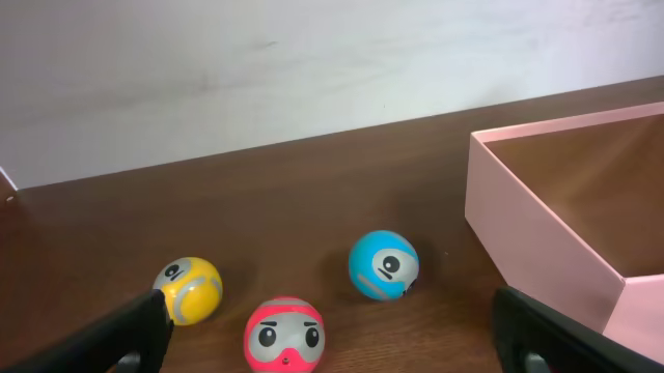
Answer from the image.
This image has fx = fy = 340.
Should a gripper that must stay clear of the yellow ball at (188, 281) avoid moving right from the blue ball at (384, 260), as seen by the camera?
no
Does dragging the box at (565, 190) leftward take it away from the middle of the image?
no
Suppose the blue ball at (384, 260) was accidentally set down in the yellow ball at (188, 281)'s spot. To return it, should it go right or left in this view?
right
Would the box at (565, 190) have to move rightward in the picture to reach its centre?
no
